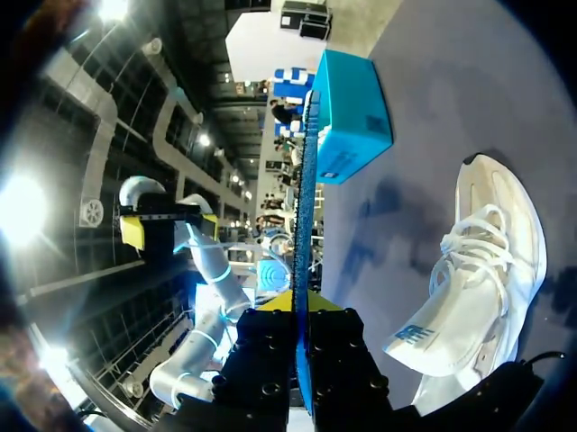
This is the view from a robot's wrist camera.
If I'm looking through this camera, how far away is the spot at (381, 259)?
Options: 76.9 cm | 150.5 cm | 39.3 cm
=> 39.3 cm
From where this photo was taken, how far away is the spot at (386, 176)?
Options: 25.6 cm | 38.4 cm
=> 38.4 cm
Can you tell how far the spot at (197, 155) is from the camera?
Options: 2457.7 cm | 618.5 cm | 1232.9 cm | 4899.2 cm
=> 618.5 cm
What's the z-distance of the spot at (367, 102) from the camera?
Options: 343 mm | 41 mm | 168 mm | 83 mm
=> 343 mm
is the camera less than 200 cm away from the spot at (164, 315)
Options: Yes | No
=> No
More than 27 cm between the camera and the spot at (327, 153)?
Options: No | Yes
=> Yes
